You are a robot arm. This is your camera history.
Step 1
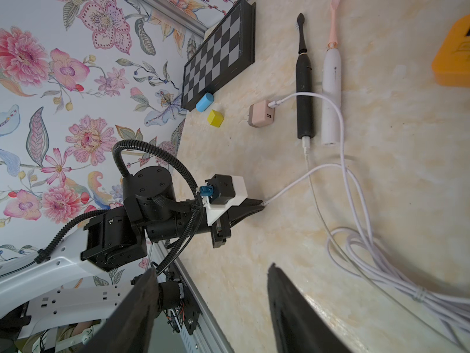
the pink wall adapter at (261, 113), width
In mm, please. 51 millimeters
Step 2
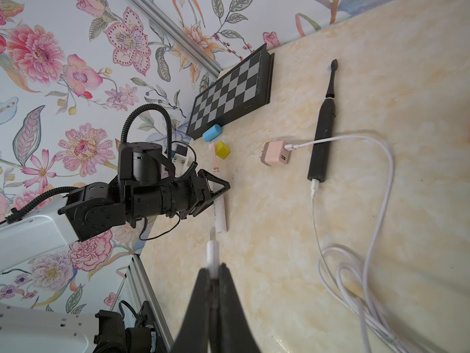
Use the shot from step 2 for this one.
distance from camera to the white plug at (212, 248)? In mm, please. 91 millimeters
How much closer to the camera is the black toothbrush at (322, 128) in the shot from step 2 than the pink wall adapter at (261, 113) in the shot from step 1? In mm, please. 62 millimeters
